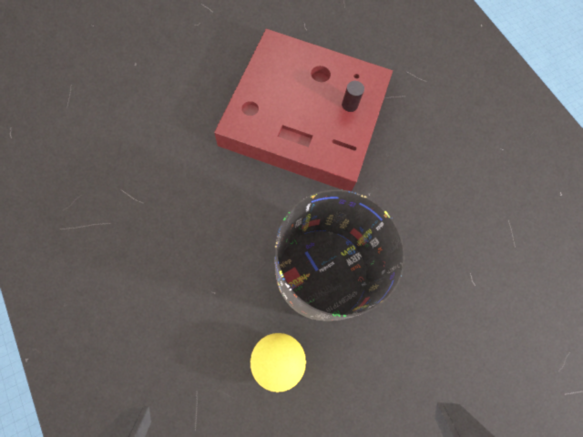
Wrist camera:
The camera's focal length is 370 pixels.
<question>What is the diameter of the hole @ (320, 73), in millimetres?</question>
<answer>20</answer>
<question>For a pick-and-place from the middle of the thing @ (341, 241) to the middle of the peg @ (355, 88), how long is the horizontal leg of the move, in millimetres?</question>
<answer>167</answer>
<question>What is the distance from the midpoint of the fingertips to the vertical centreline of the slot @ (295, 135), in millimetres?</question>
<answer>204</answer>
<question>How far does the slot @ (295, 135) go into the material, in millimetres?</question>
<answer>6</answer>
